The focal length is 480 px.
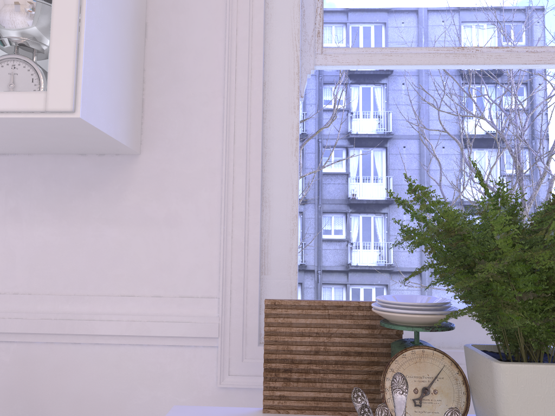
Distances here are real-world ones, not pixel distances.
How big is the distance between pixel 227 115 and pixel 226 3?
344 mm

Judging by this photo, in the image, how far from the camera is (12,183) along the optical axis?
4.63 feet

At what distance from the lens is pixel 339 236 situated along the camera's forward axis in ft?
15.3

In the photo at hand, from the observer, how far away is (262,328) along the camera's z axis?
137 centimetres

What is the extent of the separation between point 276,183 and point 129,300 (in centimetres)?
54

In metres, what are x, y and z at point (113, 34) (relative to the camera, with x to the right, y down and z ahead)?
(-0.41, -0.43, 1.19)

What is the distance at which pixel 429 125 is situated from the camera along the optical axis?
15.5ft

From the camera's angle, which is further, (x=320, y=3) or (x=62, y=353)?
(x=320, y=3)

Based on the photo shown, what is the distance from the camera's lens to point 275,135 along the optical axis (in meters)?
1.42

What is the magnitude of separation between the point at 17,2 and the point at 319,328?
37.6 inches

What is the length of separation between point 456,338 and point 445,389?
524 millimetres

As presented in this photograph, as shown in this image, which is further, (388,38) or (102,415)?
(388,38)

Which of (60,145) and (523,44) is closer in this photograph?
(60,145)

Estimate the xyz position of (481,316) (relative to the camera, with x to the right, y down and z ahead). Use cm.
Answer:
(36, 19, 85)

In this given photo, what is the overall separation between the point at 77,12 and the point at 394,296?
904 mm

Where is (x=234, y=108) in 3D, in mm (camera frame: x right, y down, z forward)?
(-125, -289, 1391)

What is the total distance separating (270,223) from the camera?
4.59 feet

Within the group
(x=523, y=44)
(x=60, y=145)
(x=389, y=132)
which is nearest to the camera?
(x=60, y=145)

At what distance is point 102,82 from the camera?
113cm

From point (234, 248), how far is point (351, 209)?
3442 millimetres

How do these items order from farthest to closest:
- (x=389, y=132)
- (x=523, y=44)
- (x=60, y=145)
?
1. (x=389, y=132)
2. (x=523, y=44)
3. (x=60, y=145)

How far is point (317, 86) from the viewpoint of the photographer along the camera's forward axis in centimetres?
482

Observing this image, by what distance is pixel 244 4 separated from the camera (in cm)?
142
